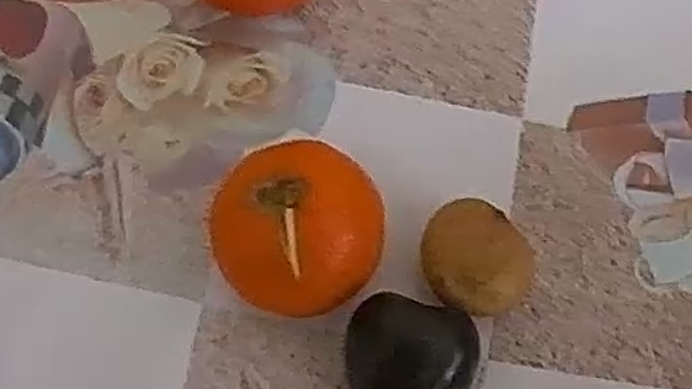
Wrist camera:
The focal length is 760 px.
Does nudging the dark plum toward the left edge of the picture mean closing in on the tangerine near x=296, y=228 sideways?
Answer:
yes
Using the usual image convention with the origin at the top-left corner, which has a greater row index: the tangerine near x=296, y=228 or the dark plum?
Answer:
the dark plum
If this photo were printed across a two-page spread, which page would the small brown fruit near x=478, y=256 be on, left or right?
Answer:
right
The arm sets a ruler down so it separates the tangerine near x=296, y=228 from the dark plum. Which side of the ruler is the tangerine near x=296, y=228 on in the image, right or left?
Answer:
left
